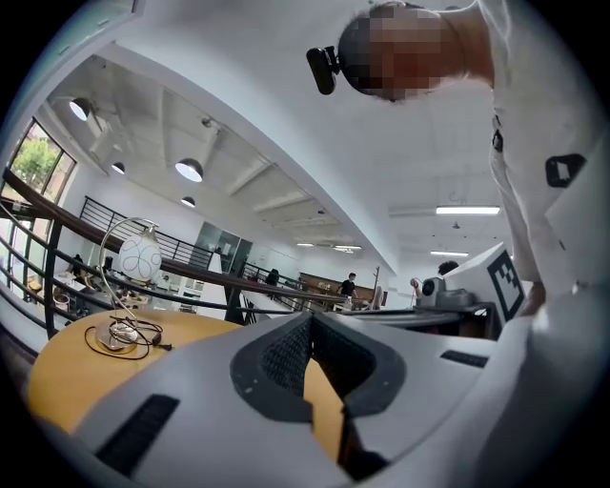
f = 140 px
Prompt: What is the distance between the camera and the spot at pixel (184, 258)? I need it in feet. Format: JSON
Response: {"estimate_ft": 13.2}

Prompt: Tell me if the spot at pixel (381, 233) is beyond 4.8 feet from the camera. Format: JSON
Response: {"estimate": true}

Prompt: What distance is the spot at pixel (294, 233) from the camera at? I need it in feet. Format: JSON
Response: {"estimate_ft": 20.8}

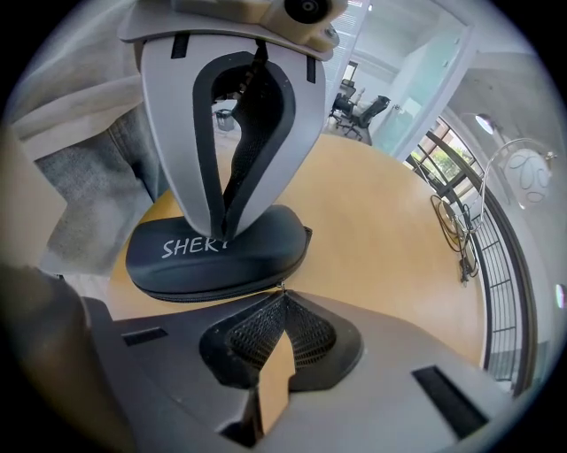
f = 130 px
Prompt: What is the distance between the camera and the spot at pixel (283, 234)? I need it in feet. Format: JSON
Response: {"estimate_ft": 0.3}

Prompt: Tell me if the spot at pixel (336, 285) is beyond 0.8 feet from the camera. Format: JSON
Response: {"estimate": false}

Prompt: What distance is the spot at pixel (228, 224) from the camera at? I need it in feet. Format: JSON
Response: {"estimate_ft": 0.3}

